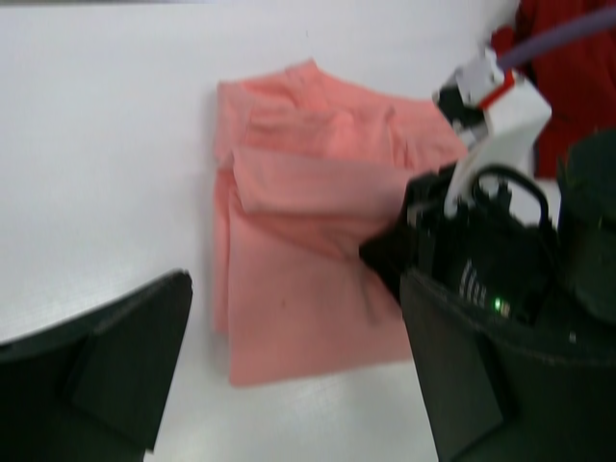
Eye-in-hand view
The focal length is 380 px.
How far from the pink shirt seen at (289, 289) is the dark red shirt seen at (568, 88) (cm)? 36.0cm
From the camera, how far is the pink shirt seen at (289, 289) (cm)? 29.9cm
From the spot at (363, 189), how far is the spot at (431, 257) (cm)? 10.0cm
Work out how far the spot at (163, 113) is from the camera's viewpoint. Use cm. 29.8cm
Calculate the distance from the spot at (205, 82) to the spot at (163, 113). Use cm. 4.5cm
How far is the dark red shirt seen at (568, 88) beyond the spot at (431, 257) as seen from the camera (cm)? 16.5cm
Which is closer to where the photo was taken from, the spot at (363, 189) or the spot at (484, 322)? The spot at (484, 322)
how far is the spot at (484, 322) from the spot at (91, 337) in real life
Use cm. 9.2cm
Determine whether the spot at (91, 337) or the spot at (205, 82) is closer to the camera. The spot at (91, 337)
